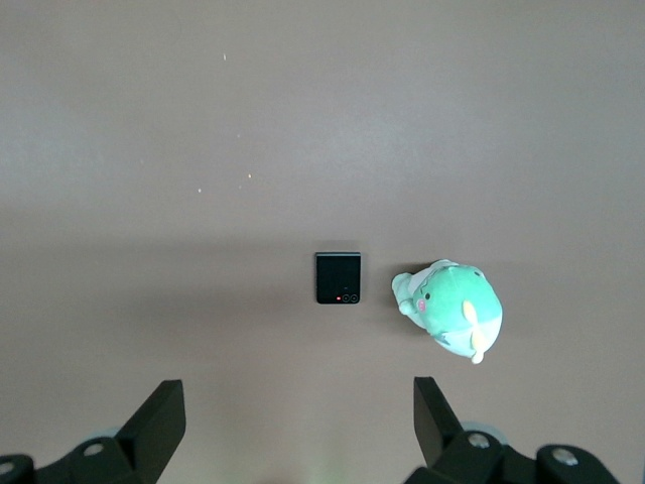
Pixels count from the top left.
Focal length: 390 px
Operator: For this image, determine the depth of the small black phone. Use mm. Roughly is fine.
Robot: 623 millimetres
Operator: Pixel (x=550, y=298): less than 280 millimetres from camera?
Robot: no
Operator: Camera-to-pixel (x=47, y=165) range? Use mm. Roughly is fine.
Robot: 599 millimetres
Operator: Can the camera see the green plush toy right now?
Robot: yes
